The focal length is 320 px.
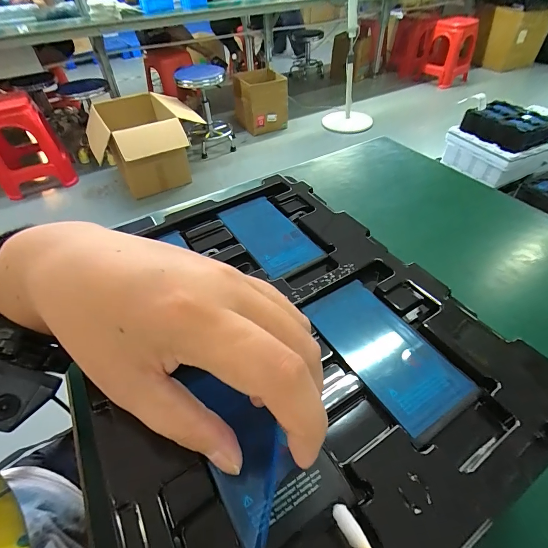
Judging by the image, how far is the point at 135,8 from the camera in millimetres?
1854

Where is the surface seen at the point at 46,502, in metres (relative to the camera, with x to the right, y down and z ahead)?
(-0.201, 0.202, 0.282)

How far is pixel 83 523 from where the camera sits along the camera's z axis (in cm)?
28.3

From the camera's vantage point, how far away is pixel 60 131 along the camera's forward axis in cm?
232.6

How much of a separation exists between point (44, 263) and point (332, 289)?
16.2cm

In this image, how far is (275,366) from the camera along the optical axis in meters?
0.101

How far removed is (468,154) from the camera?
4.654 feet

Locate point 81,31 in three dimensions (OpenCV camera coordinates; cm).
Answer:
(-113.6, -143.5, 186.3)

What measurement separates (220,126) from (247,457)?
2566mm

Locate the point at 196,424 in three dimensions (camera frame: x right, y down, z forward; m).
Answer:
(-0.032, 0.062, 0.131)

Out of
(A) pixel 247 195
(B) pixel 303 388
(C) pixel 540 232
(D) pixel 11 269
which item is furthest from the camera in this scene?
(C) pixel 540 232

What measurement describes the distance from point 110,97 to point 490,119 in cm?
211.0

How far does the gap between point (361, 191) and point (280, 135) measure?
2306mm

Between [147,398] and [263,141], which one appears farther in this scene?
[263,141]

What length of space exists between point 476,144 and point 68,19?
89.54 inches

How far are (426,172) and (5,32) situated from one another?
273.8 centimetres

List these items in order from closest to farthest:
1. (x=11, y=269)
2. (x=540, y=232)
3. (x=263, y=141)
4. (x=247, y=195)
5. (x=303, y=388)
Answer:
(x=303, y=388)
(x=11, y=269)
(x=247, y=195)
(x=540, y=232)
(x=263, y=141)

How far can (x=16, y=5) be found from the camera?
1.828 m

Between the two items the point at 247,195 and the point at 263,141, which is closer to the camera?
the point at 247,195

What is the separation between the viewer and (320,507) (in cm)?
13.6

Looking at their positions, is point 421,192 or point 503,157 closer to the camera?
point 421,192

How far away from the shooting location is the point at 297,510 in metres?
0.136

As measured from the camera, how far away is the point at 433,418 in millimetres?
159
